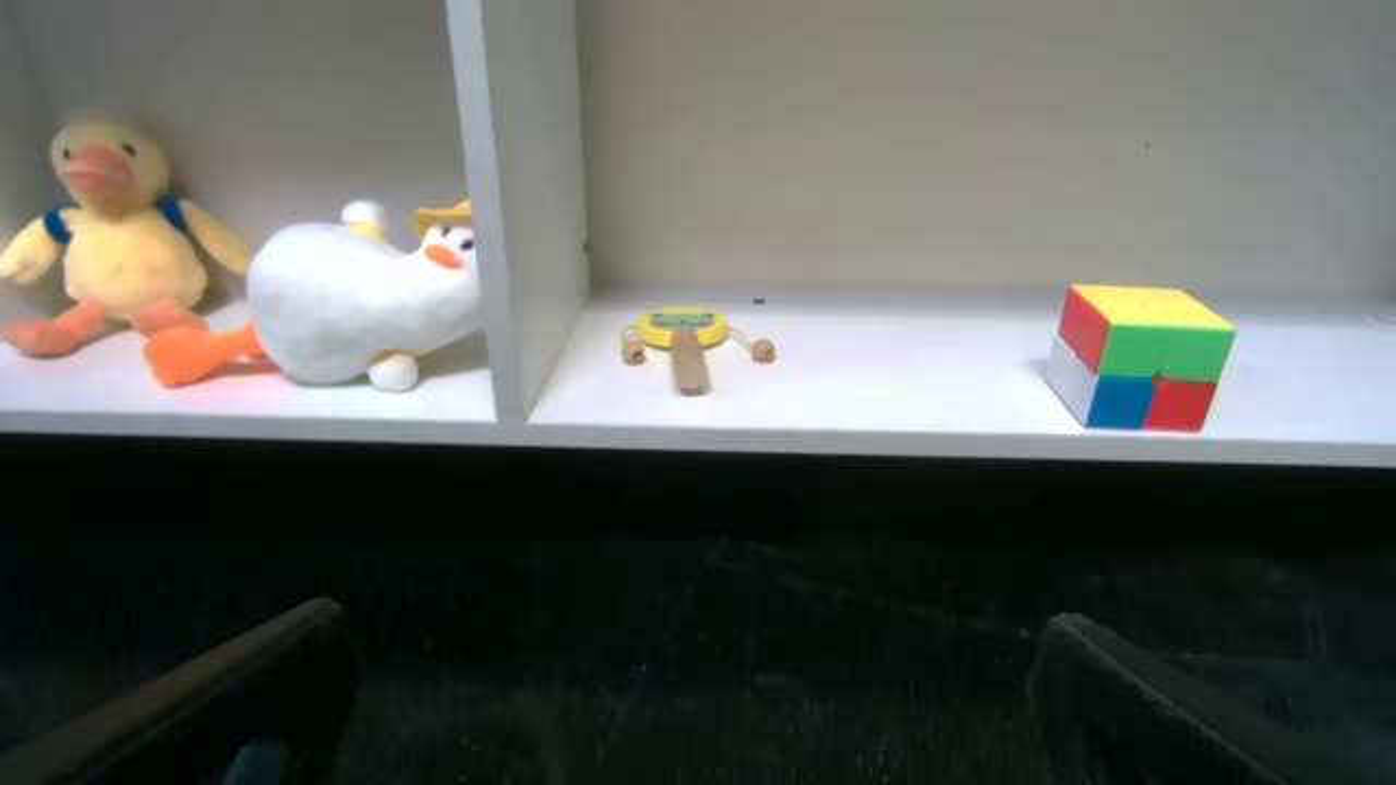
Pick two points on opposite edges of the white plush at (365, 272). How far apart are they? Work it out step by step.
Real size ≈ 8.4 cm
Edge pixels: (365, 201), (365, 373)
Apparent size = 373 - 201 = 172 px
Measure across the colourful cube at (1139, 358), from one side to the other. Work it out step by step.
Real size ≈ 6.3 cm
Edge pixels: (1136, 428), (1144, 288)
Apparent size = sqrt((1144 - 1136)^2 + (428 - 288)^2) = 140 px
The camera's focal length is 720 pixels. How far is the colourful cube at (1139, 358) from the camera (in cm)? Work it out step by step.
Distance from the camera = focal length * real size / apparent size = 720 * 6.3 / 140 = 32.4 cm
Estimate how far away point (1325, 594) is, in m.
0.351
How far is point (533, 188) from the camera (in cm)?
32.2
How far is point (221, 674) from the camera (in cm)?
7.3
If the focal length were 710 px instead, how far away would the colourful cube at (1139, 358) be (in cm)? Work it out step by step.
Distance from the camera = focal length * real size / apparent size = 710 * 6.3 / 140 = 31.9 cm
